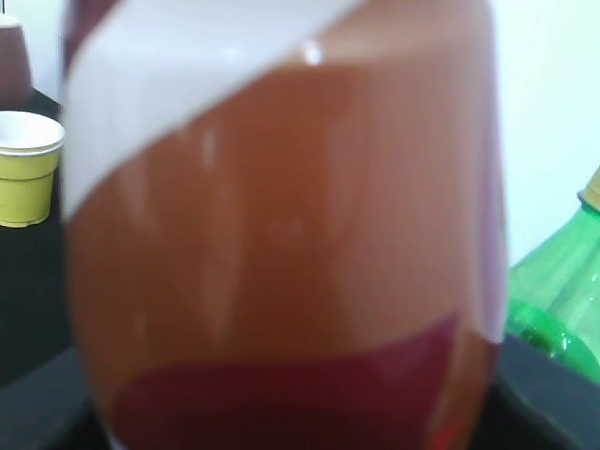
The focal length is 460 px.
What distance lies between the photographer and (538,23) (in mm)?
391

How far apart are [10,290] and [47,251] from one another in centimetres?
4.5

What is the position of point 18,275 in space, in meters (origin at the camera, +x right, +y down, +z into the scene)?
(-0.195, 0.046, 0.319)

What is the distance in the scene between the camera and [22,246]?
13.57 inches

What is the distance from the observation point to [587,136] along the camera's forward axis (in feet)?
1.330

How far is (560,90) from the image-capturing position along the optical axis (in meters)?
0.400

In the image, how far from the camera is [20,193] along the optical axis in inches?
14.06

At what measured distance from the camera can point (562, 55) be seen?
15.42 inches

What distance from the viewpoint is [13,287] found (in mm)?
309

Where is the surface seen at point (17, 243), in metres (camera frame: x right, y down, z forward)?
(-0.213, 0.026, 0.347)

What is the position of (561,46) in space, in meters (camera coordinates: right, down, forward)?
(0.218, -0.136, 0.390)

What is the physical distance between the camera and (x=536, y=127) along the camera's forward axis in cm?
41.5

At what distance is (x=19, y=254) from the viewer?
0.336 metres

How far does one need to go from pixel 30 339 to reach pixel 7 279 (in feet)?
0.202
